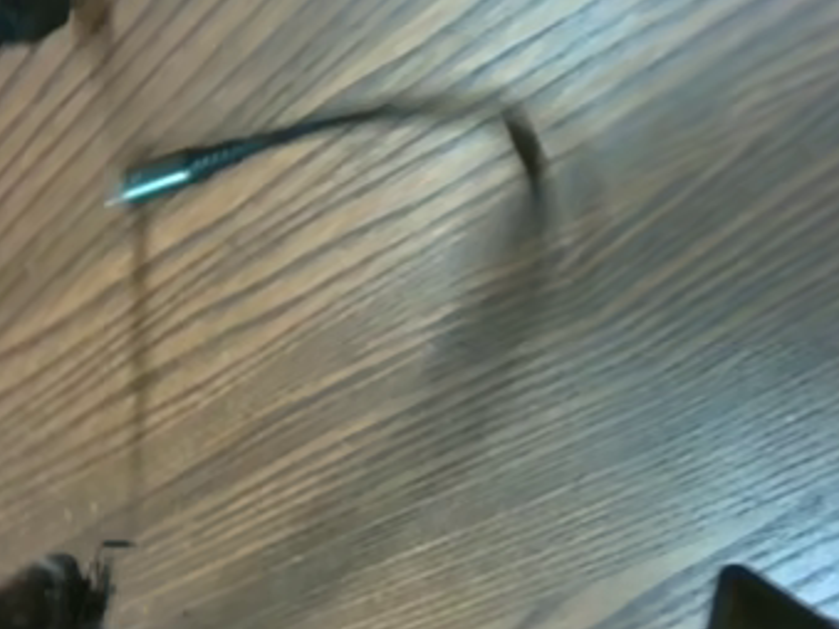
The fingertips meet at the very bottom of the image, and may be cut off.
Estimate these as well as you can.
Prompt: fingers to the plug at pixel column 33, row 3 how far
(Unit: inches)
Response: Close to 9.0 inches.

